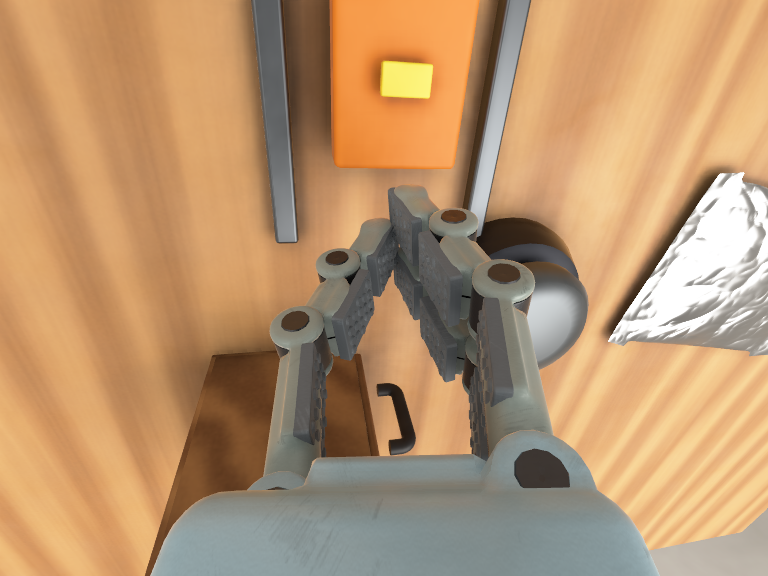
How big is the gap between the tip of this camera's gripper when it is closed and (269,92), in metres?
0.09

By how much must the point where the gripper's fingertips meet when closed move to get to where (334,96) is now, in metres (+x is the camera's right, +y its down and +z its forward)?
(-0.024, -0.061, 0.005)

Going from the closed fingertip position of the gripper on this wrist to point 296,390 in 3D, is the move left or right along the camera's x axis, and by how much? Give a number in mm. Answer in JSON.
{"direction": "left", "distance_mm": 25}

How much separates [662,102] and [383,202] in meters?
0.16

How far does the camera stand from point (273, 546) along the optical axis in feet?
0.16

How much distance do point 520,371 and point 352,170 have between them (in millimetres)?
150

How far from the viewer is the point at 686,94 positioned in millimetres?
203

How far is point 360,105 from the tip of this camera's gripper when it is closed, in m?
0.06

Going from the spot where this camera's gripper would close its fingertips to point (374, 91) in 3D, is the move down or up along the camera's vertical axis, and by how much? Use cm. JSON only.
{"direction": "up", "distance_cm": 6.3}

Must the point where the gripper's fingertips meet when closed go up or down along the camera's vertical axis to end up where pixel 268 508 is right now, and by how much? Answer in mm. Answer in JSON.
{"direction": "down", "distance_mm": 47}

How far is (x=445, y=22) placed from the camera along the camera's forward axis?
14.3cm

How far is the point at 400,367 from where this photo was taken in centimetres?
27.4

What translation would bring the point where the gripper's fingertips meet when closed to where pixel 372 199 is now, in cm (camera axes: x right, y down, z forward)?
(-1.1, -3.2, 5.8)

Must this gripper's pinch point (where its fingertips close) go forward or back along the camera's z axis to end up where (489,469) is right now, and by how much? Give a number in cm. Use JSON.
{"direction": "back", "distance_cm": 8.8}

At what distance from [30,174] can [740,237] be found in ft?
1.33

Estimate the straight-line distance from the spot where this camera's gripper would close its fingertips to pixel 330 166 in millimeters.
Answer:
72

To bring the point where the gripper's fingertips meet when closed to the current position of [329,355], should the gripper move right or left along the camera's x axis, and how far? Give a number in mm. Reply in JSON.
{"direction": "left", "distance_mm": 20}

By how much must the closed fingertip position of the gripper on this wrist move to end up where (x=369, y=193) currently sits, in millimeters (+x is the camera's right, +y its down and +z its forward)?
(-12, -35, 56)

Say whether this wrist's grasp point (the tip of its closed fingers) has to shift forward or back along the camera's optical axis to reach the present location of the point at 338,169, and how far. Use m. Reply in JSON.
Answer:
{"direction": "forward", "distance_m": 0.047}

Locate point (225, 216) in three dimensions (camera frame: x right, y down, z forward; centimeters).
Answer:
(-8.2, -3.7, 19.4)
